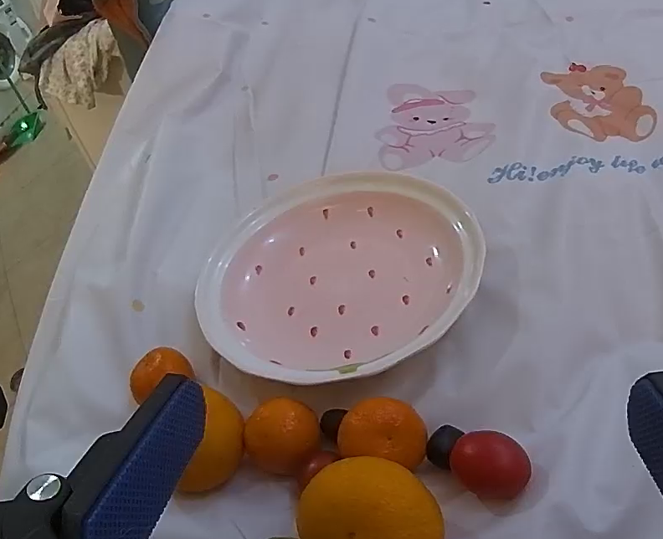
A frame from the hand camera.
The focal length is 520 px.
How far from the camera would you say the point at (642, 77) is? Use millimeters.
=> 431 mm
What depth would a depth sensor at the camera report for the point at (349, 175)? Use millimeters.
=> 412 mm
Depth estimate for the point at (127, 126), please. Use millimeters.
=> 550 mm
From the camera's point of view, which is nearer: the point at (15, 19) or the point at (172, 472)?
=> the point at (172, 472)
